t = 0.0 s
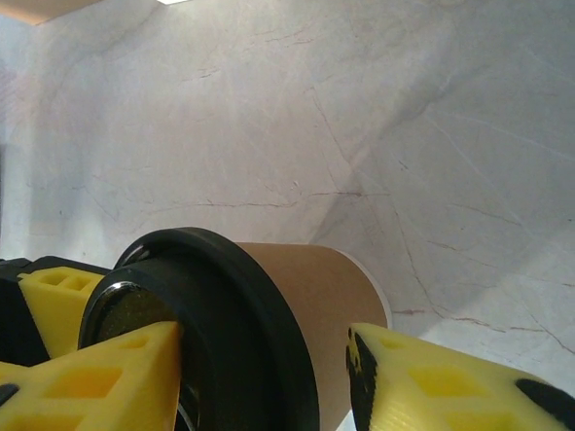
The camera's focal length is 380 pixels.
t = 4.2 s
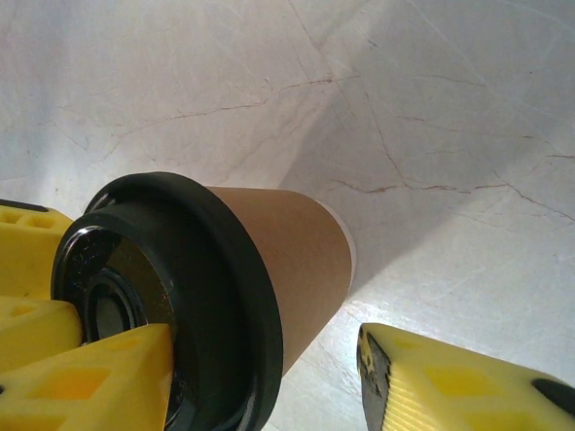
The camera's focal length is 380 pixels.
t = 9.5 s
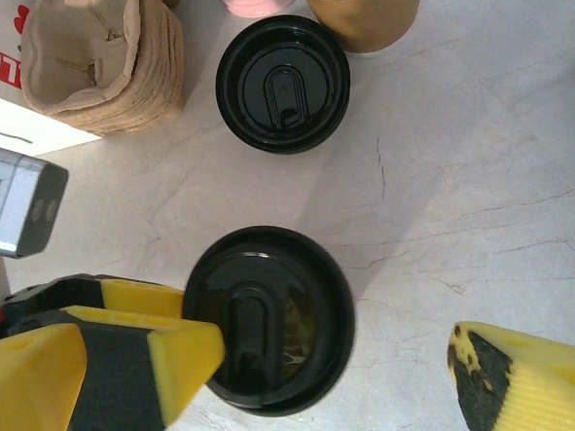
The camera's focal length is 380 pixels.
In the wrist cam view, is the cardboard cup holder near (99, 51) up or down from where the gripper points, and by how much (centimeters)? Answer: Just 4.3 cm up.
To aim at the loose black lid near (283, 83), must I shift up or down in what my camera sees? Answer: Head up to aim at the loose black lid near (283, 83).
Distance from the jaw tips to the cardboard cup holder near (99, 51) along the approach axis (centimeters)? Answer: About 25.8 cm.
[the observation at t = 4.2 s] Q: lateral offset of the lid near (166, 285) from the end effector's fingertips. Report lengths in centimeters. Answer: Probably 2.4 cm left.
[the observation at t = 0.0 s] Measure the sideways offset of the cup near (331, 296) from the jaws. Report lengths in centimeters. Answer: 2.2 cm right to line up with the cup near (331, 296).
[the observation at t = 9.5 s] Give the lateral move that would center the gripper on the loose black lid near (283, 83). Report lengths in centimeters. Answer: 1.5 cm right, more or less.
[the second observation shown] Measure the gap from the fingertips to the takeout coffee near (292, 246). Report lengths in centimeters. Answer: Something like 3.9 cm.
